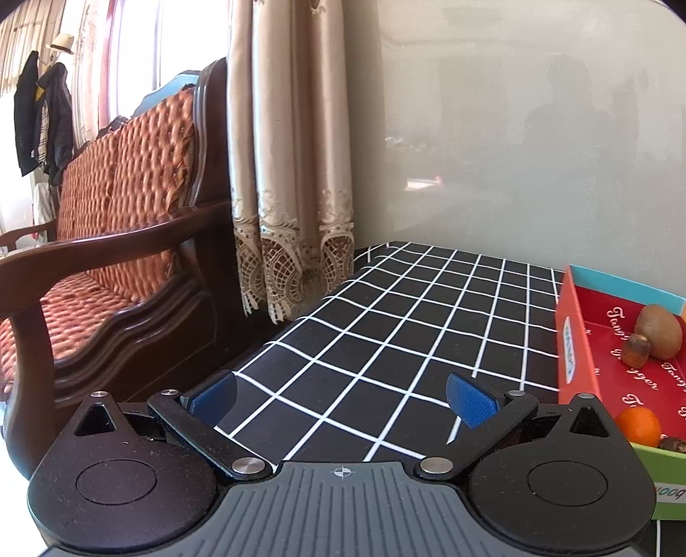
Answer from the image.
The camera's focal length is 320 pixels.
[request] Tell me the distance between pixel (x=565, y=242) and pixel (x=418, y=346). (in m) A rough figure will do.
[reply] 0.37 m.
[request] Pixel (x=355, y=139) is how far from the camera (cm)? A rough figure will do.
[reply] 55 cm.
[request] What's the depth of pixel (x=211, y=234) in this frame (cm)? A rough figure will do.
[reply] 58 cm.
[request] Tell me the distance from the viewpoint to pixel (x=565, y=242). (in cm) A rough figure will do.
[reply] 43 cm.
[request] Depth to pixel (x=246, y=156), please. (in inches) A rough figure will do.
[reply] 19 in.
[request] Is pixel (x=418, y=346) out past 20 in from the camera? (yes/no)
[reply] No.
